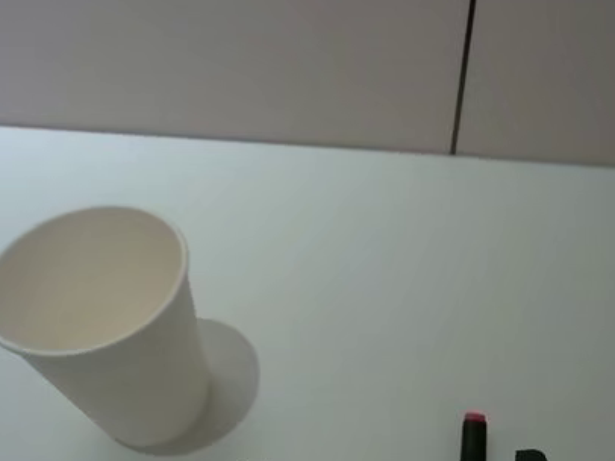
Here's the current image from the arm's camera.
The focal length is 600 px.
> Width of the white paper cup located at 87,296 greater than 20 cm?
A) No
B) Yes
A)
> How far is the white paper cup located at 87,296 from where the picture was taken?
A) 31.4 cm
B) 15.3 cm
A)
